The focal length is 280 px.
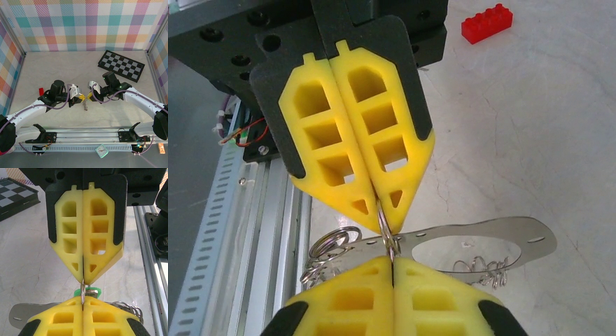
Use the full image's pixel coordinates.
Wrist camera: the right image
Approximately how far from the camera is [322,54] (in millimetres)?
88

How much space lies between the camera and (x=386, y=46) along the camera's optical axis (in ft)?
0.280

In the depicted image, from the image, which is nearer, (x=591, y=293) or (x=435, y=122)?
(x=591, y=293)

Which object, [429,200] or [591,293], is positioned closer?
[591,293]

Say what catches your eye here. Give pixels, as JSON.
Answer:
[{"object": "keyring", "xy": [389, 235]}]

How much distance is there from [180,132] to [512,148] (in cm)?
51.2

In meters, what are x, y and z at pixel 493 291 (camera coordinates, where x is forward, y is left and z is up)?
(0.234, -0.090, -0.105)

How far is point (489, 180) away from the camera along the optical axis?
0.286m

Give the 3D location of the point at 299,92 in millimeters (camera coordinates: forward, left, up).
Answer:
(87, 28, 24)

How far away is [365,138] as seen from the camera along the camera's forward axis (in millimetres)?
89

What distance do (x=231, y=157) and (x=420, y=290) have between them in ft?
1.330

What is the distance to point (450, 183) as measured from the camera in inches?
11.57

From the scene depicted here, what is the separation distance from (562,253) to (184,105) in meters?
0.612

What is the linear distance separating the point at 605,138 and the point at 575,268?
141 millimetres

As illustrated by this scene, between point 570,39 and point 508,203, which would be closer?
point 508,203

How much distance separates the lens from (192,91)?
1.688 feet

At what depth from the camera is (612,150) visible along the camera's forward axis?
269mm

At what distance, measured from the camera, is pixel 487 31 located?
0.388 metres
